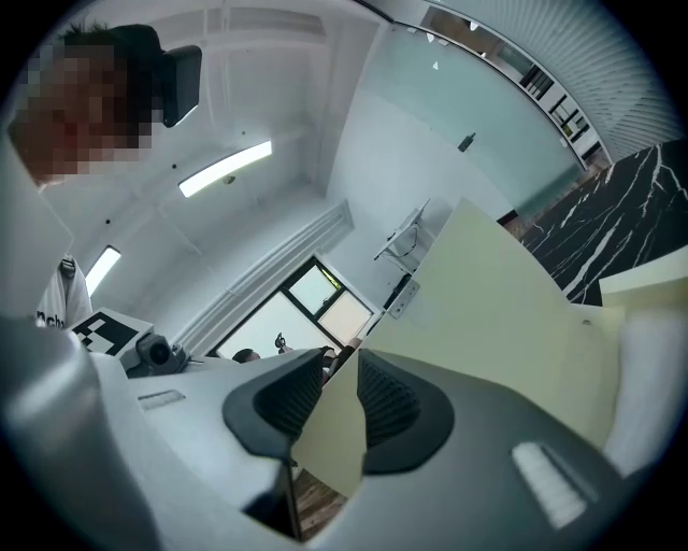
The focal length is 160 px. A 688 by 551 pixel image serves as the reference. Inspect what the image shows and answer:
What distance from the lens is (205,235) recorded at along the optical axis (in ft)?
7.903

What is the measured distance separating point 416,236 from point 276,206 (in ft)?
8.922

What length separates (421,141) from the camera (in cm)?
145.7

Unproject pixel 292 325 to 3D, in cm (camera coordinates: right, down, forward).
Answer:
(-89.3, 103.5, 286.0)

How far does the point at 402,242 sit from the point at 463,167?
1.641m

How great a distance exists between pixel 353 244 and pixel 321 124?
2.295 m

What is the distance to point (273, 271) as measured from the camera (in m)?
2.761

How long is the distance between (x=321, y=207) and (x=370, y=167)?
56.38 inches

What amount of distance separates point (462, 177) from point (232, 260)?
3.558 m

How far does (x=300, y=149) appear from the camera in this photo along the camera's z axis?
2.722 m

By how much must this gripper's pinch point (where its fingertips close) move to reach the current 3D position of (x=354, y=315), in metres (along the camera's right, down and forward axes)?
(0.274, 0.870, 3.072)

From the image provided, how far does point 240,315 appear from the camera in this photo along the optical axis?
246.6 centimetres

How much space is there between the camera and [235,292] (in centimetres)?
213.7

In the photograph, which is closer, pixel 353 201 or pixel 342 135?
pixel 342 135

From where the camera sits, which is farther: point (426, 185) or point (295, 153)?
point (295, 153)

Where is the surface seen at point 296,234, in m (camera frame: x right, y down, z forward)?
(-0.721, -0.579, 2.525)

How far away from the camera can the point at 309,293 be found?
3116 mm

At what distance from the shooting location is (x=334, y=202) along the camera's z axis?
3330 millimetres

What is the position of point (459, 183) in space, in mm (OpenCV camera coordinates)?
(1384, -1009, 1510)

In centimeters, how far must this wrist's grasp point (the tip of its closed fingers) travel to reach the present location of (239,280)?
242.5

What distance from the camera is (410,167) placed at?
1794 millimetres

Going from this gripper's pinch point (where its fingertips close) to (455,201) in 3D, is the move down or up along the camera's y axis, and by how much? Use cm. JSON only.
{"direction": "up", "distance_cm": 91.1}

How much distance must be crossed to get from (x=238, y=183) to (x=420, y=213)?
2.832 m

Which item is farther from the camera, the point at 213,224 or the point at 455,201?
the point at 213,224

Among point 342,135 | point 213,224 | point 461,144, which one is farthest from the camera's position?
point 213,224

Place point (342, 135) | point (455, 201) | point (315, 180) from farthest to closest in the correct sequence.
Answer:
point (315, 180)
point (342, 135)
point (455, 201)

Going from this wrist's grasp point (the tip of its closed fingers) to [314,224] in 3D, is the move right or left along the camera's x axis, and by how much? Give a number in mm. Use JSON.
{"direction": "left", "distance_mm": 458}
